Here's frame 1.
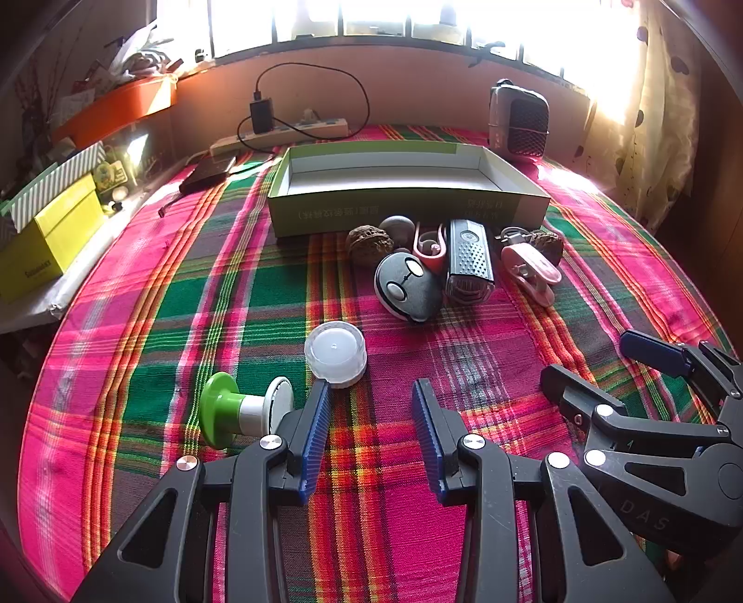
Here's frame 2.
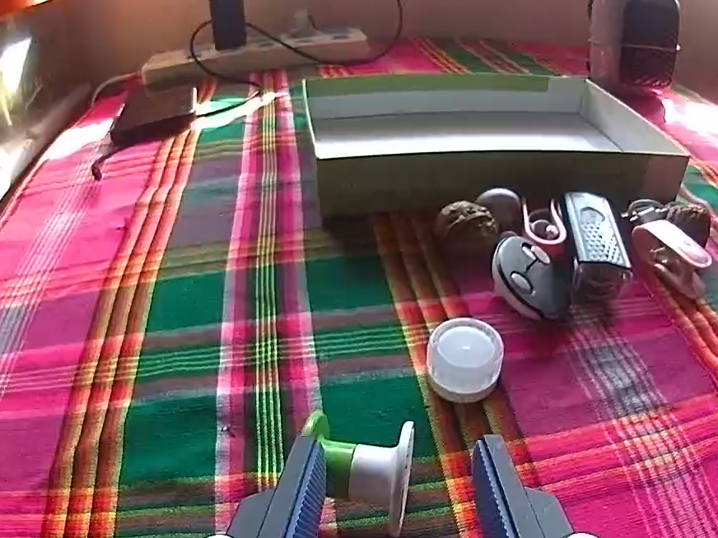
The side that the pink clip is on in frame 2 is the right.
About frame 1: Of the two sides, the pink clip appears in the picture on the right.
